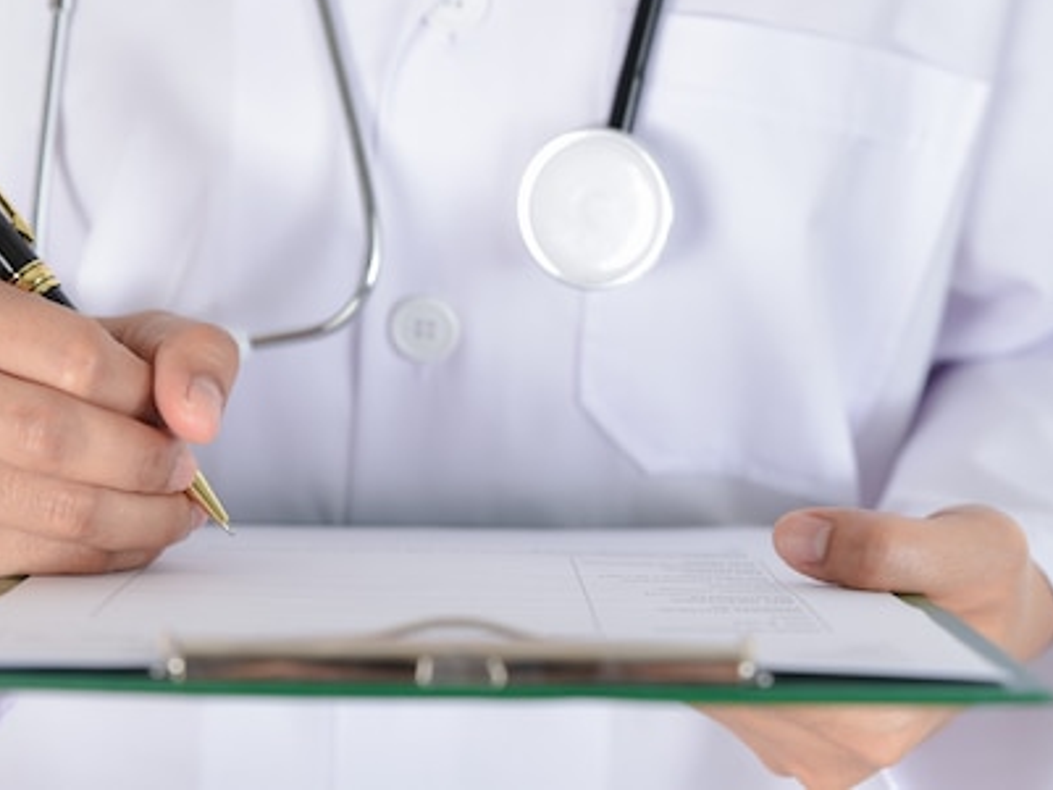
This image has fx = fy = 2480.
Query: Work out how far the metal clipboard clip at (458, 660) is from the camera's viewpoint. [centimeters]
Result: Roughly 47.3 cm
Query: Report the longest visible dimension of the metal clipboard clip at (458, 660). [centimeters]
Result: Roughly 11.5 cm
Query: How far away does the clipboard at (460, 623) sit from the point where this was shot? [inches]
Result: Roughly 19.7 in
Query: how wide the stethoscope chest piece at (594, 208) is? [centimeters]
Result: Roughly 4.4 cm
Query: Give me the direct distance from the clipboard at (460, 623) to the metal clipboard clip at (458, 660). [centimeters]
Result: Roughly 2.7 cm
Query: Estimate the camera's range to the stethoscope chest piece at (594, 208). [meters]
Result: Roughly 0.683 m
